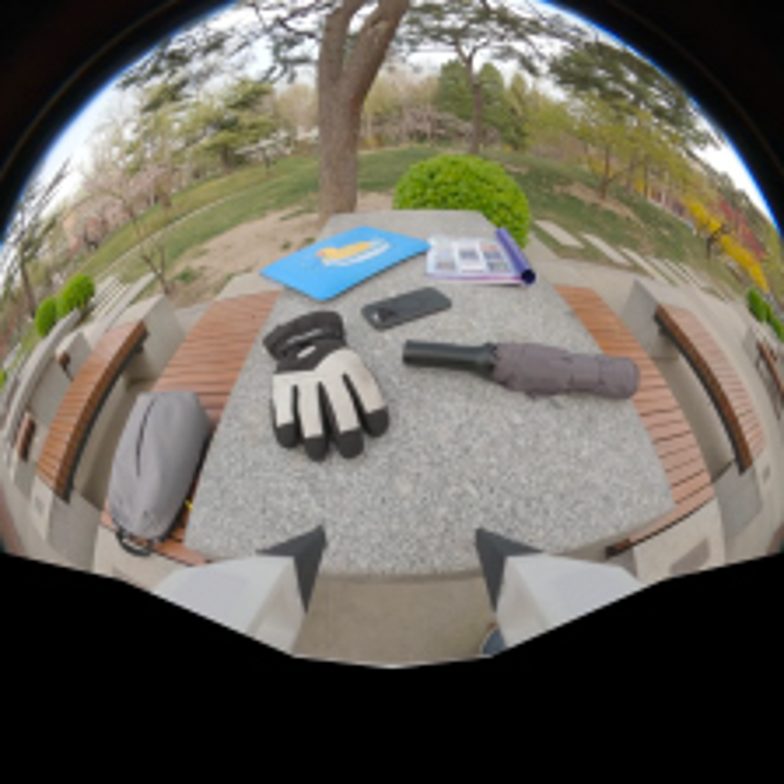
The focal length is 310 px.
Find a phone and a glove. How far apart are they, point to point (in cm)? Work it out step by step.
Phone: pixel (386, 313), depth ≈ 50.6 cm
Glove: pixel (323, 390), depth ≈ 34.3 cm
Gap in the image plane ≈ 14.9 cm
Depth gap = 50.6 - 34.3 = 16.3 cm
Straight-line distance = √(gap in the image plane² + depth gap²) = √(14.9² + 16.3²) = 22.1 cm
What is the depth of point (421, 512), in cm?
27.8
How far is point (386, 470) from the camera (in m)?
0.312
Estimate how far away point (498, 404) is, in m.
0.365
